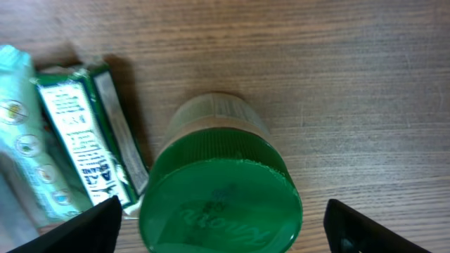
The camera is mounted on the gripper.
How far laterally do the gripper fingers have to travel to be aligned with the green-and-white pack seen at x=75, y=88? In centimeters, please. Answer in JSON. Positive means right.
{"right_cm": -7.7}
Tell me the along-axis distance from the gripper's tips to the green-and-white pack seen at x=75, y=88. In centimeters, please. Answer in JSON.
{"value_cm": 4.3}
